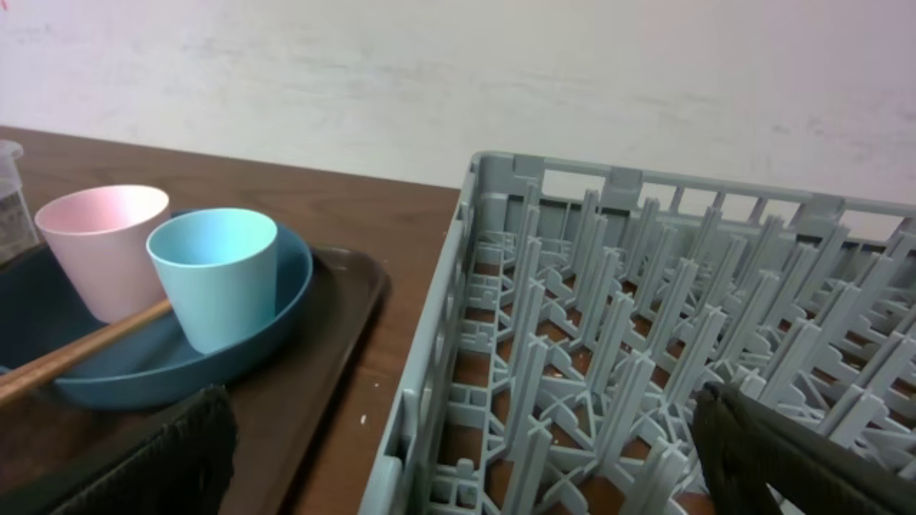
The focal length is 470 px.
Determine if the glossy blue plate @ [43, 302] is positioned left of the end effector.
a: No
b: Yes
b
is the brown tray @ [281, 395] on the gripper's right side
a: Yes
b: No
b
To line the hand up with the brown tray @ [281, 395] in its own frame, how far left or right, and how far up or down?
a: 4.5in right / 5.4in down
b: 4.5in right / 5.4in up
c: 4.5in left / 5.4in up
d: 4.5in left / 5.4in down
d
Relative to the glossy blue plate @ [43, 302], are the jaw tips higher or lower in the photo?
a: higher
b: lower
b
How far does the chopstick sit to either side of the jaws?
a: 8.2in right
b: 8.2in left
b
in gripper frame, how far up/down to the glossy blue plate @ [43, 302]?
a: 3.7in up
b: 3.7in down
b
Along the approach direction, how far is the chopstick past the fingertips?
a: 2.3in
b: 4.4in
b
